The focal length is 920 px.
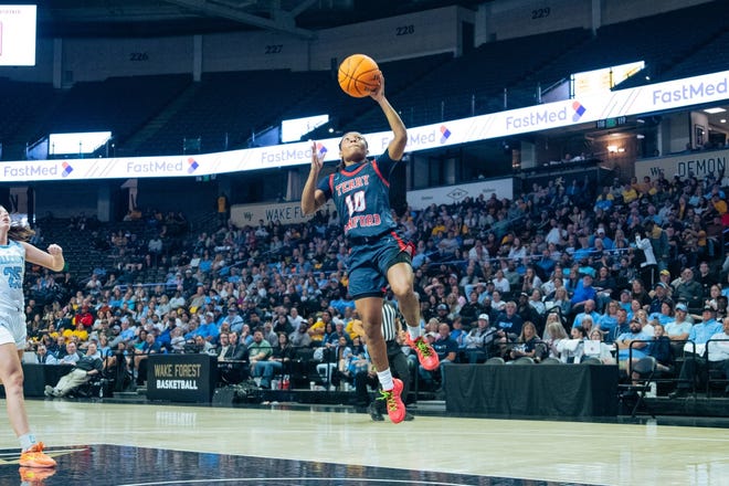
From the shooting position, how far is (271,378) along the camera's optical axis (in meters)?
16.7

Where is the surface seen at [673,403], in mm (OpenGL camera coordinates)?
(4086, -2127, -12180)

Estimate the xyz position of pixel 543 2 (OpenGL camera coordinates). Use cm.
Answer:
(669, 896, -3431)

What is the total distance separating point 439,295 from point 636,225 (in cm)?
432

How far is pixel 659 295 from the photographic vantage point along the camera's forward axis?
14562 mm

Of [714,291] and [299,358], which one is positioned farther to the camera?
[299,358]

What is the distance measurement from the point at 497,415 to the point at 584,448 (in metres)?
4.96

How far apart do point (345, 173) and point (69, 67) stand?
36.7 meters

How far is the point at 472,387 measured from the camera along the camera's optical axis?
13086 mm

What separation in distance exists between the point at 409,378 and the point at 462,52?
2477cm

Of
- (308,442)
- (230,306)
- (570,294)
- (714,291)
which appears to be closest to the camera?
(308,442)

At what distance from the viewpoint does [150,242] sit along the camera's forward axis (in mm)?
32875

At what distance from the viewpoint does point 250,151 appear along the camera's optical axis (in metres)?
31.4

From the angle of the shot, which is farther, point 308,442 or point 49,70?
point 49,70

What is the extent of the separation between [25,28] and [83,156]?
4946 millimetres

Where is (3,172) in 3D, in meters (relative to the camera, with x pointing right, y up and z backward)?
(-13.34, 2.59, -34.03)

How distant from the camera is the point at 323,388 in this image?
53.3 feet

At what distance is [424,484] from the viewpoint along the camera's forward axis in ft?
16.9

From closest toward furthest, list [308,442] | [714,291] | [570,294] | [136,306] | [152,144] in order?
[308,442] → [714,291] → [570,294] → [136,306] → [152,144]

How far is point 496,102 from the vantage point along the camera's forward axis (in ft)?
83.9

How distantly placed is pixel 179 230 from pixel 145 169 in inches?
105

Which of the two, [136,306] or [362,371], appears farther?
[136,306]

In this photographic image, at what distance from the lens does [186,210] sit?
38219mm
